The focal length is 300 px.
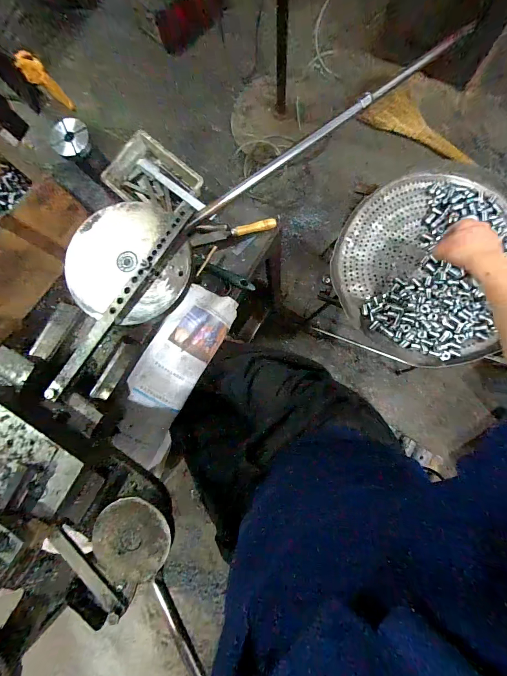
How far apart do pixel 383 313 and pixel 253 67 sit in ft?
4.28

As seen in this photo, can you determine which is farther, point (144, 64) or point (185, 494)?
point (144, 64)

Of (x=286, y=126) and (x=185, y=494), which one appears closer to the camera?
(x=185, y=494)

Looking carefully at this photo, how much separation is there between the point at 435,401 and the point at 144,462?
111.8 cm

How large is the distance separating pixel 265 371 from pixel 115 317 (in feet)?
0.96

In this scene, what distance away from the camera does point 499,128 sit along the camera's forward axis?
4.366 ft

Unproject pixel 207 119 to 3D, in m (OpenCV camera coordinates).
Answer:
(-0.213, -1.026, 1.408)

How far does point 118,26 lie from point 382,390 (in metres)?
1.74

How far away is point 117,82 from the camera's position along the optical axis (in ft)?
4.07

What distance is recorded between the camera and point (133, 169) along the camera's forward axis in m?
0.60

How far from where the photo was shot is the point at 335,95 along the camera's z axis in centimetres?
153.0

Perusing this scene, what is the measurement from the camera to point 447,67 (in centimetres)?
133.3

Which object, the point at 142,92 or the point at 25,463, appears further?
the point at 142,92

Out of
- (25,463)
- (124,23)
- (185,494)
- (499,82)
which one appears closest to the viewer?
(25,463)

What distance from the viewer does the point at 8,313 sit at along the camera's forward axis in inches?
22.14

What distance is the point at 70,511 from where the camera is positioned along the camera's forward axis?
0.39 m

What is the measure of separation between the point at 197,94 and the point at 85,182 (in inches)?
44.53

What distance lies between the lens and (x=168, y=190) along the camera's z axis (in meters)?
0.58

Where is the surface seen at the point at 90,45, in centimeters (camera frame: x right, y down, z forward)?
(-61.0, -109.8, 112.7)

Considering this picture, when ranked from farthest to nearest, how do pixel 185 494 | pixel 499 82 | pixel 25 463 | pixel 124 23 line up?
pixel 499 82, pixel 124 23, pixel 185 494, pixel 25 463

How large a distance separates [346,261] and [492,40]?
56.45 inches

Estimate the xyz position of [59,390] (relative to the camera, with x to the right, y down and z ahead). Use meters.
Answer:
(-0.274, 0.075, 0.423)

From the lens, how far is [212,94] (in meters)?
1.35
